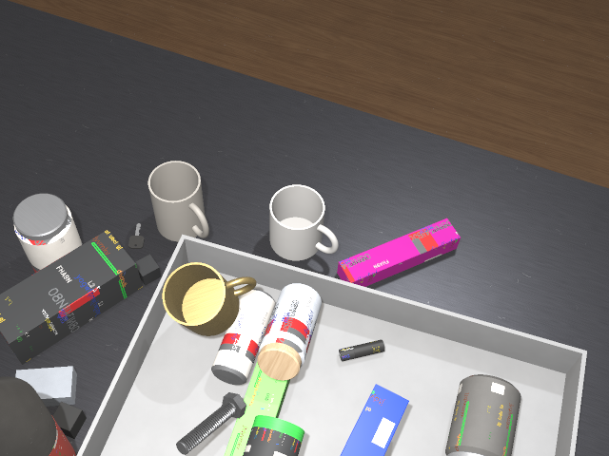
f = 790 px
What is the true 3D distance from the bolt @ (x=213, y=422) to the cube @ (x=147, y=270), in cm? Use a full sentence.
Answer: The 3D distance between the bolt @ (x=213, y=422) and the cube @ (x=147, y=270) comes to 28.0cm.
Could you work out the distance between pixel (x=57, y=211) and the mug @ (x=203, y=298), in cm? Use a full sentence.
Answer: distance from pixel (x=57, y=211) to the mug @ (x=203, y=298) is roughly 24.1cm
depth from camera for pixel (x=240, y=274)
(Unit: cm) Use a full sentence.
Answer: From the viewpoint of this photo, pixel (x=240, y=274) is 120.9cm away.
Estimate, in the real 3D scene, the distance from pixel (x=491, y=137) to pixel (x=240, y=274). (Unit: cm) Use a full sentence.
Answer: The straight-line distance between pixel (x=491, y=137) and pixel (x=240, y=274) is 121.3cm.
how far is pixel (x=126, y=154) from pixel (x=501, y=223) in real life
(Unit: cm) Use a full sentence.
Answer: Measured point to point, pixel (x=501, y=223) and pixel (x=126, y=154) are 64.0cm apart.
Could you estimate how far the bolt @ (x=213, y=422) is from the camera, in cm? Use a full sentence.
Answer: From where the picture was taken, the bolt @ (x=213, y=422) is about 102.4cm away.
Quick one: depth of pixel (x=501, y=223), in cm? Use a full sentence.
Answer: The distance from the camera to pixel (x=501, y=223) comes out to 129.9cm.
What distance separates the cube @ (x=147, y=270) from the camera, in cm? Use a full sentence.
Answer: From where the picture was taken, the cube @ (x=147, y=270) is about 119.4cm away.
